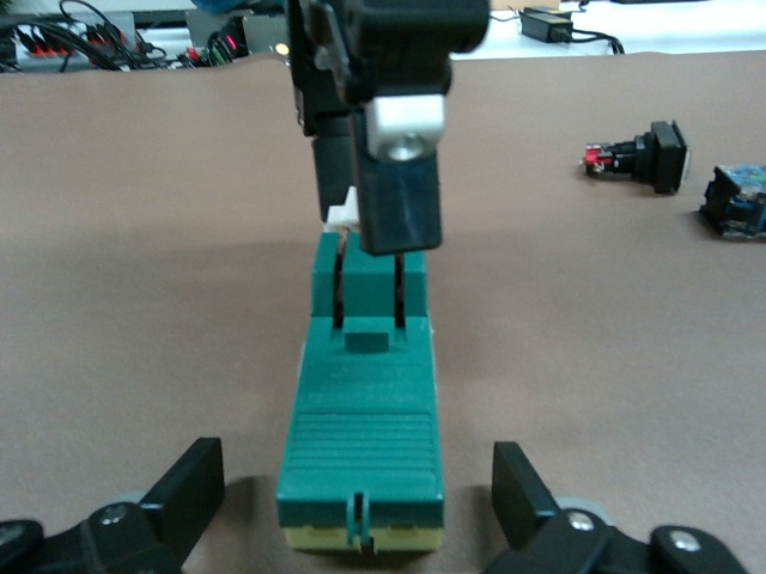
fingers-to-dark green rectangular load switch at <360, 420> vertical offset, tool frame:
up by 28mm
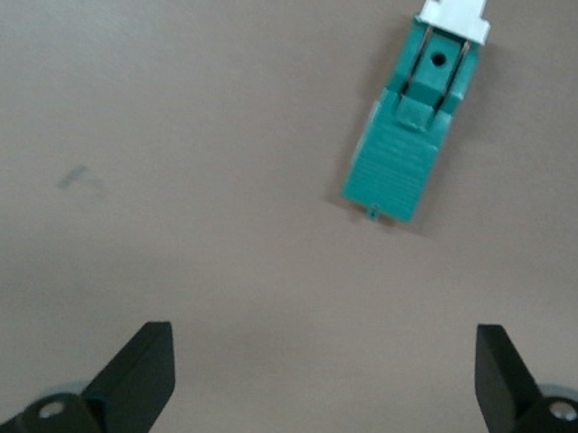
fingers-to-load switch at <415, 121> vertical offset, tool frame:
up by 72mm
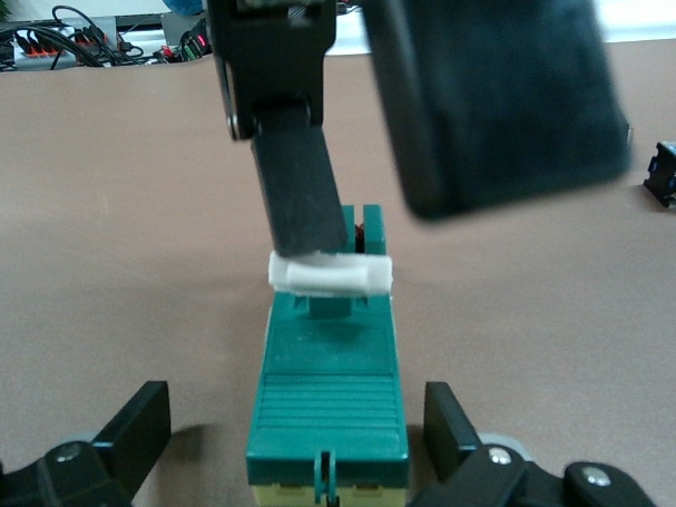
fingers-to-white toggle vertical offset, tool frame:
up by 56mm
